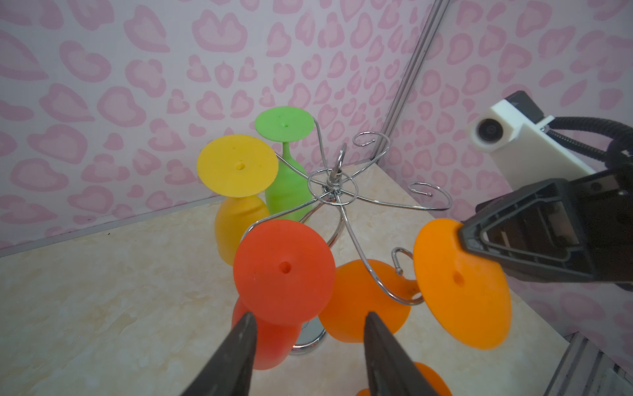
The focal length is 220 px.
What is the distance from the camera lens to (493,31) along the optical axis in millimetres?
563

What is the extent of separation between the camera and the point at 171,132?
492 mm

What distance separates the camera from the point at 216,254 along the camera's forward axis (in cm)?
51.4

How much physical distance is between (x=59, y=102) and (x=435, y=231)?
1.900 feet

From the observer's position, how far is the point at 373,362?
81 millimetres

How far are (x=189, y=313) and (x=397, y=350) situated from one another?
0.466 metres

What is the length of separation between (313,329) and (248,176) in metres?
0.339

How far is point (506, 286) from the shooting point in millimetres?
150

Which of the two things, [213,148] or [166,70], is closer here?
[213,148]

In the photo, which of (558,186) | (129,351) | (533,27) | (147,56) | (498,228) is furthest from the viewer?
(533,27)

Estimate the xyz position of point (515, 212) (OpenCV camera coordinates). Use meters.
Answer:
(0.148, 0.009, 0.158)

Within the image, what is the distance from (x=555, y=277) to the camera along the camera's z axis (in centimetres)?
15.2

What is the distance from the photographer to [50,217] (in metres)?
0.469

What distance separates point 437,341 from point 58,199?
83.9cm

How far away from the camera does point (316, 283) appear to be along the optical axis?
0.161 metres

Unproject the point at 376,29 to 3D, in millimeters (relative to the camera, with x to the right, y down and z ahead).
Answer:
(186, -424, 594)

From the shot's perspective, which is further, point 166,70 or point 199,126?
point 199,126
